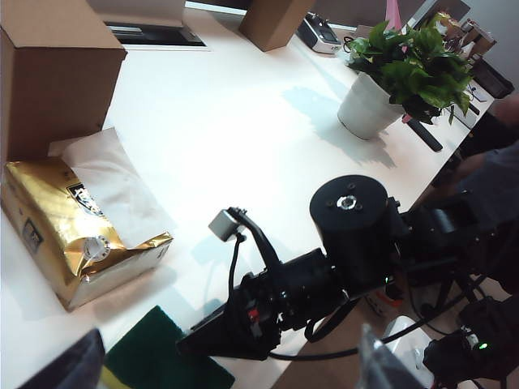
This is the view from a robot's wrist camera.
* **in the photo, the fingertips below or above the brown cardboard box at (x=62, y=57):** Below
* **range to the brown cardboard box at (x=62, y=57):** 11 inches
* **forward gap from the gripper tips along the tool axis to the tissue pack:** 8 inches
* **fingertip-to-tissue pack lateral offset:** Left 6 inches
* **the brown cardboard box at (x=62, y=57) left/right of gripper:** Left
